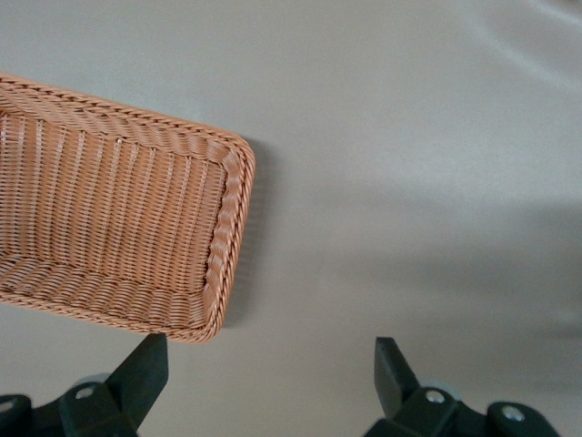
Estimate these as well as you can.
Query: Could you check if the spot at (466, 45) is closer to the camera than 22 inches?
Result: Yes.
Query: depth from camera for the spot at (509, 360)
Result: 50 centimetres.
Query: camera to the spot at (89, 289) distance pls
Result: 43 centimetres.
